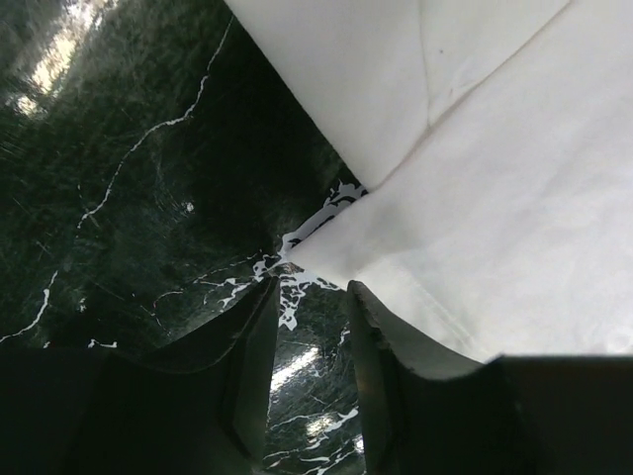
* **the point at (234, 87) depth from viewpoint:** 11.1 cm
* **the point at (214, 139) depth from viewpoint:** 11.9 cm
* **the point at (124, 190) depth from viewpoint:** 12.4 cm
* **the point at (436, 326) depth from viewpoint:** 18.7 cm
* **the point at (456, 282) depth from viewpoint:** 17.0 cm
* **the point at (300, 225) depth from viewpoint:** 14.5 cm
